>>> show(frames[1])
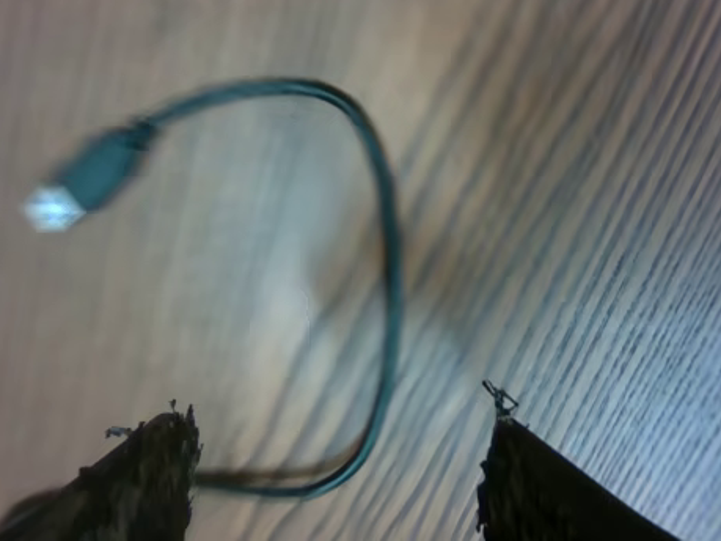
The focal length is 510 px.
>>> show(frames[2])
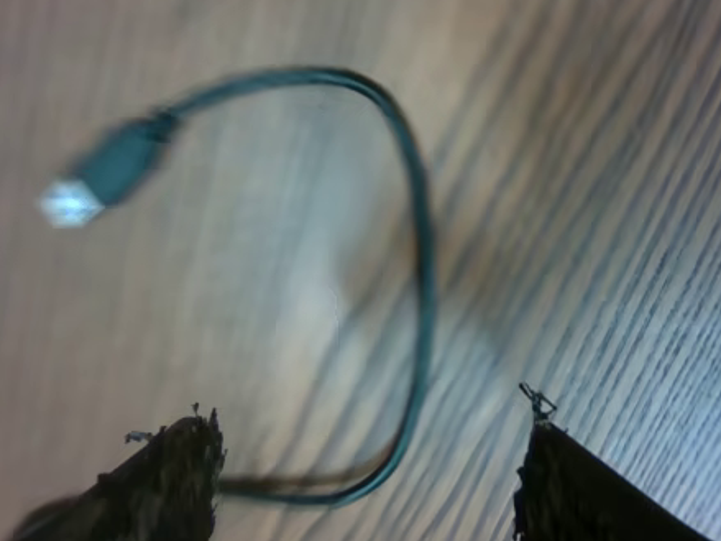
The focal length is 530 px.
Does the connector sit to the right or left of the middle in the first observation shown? left
